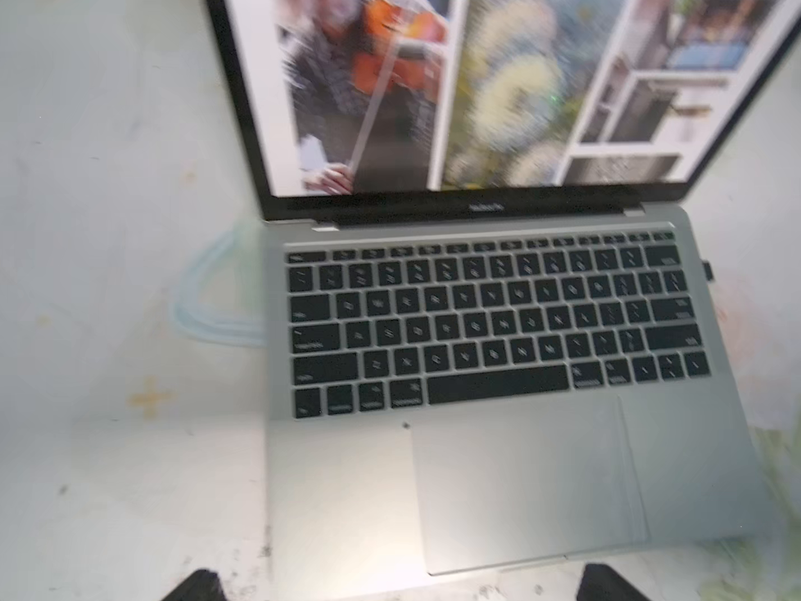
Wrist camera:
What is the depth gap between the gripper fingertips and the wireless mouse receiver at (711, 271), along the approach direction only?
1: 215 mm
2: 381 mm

1

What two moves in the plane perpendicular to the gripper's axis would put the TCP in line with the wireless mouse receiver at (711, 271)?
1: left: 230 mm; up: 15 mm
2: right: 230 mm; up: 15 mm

2

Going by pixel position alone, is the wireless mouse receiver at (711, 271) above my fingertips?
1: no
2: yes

2

